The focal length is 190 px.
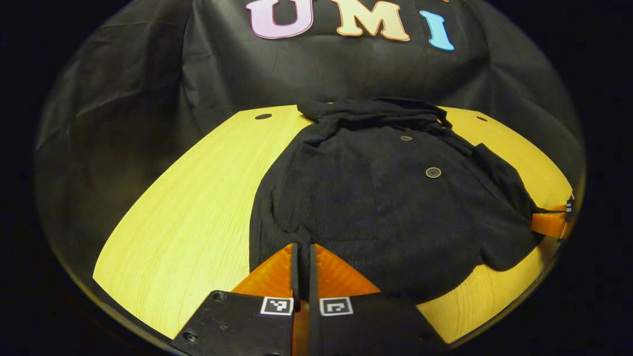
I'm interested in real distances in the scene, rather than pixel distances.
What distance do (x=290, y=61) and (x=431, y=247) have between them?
753mm

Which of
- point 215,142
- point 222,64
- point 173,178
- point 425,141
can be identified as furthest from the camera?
point 222,64

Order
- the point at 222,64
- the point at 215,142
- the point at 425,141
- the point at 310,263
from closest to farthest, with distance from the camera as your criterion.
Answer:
the point at 310,263
the point at 425,141
the point at 215,142
the point at 222,64

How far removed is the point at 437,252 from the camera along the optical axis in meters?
0.119

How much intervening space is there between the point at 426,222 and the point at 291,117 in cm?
41.4

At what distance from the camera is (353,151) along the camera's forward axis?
0.863ft

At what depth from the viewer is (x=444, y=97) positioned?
639 millimetres

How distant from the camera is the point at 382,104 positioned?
36.9 cm

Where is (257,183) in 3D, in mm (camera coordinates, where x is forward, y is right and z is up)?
(224, -75, -8)

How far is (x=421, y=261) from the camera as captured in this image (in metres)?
0.117

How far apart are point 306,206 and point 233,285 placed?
0.112m

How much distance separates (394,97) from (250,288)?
0.818m

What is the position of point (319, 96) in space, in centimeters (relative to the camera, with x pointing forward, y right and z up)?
(66.1, 1.6, 36.6)

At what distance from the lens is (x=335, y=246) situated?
5.62 inches

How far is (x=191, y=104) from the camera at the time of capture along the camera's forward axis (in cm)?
60.8

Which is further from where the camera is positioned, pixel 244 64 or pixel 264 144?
pixel 244 64

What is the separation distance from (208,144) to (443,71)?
0.988m

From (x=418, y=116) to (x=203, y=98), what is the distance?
2.687 ft

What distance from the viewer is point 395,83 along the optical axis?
61.6 cm

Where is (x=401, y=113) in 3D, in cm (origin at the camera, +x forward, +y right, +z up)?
(33.1, 17.9, 15.0)

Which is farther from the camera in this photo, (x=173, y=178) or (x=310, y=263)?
(x=173, y=178)

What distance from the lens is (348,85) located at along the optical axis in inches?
24.94

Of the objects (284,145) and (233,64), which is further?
(233,64)
